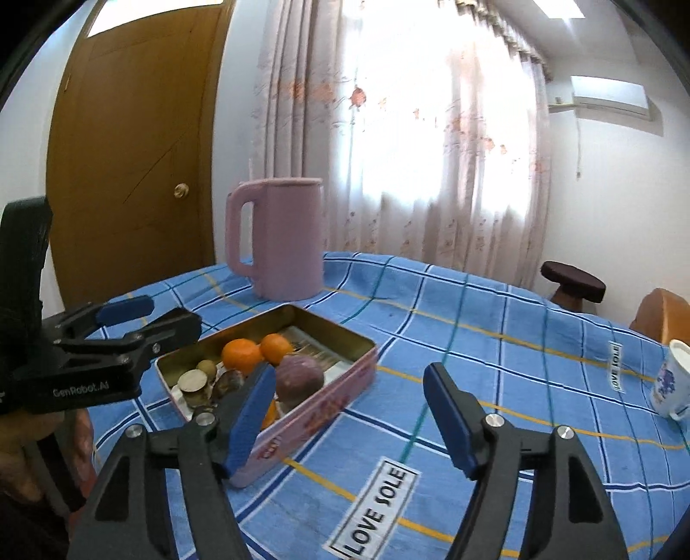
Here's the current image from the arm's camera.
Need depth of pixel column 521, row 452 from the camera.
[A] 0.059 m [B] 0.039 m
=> [A]
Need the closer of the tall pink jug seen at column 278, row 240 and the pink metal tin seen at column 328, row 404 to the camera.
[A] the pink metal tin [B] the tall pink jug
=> [A]
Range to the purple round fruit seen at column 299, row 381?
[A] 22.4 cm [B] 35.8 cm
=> [A]
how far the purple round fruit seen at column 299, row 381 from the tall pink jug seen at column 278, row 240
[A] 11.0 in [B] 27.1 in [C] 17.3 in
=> [A]
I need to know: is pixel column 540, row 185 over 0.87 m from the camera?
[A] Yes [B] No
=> [A]
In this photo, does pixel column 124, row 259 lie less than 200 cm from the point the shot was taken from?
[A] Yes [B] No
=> [A]
